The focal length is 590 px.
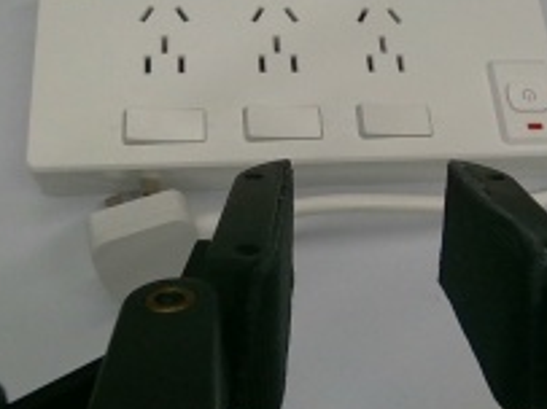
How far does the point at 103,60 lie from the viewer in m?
0.230

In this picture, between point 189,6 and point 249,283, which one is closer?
point 249,283

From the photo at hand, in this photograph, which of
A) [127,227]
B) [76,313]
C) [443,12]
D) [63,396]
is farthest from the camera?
[443,12]

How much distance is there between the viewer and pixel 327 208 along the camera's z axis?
0.219 metres

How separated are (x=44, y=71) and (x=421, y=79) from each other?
0.146 m

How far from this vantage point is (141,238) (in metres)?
0.199

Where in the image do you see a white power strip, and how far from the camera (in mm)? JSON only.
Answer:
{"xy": [297, 71], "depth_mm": 233}

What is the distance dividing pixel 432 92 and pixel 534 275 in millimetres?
170

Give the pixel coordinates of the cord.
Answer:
(392, 205)

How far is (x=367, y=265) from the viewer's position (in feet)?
0.763

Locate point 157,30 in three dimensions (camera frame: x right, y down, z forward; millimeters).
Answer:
(-45, -69, 236)

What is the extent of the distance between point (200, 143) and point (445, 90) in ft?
0.330

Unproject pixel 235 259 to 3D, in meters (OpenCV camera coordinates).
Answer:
(-0.005, 0.008, 0.082)

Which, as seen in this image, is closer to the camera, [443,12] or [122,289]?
[122,289]

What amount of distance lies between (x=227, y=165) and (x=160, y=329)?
152 mm

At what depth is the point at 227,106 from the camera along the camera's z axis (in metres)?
0.226

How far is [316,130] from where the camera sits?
22.4 centimetres

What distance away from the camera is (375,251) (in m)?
0.235

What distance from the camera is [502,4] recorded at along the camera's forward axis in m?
0.249
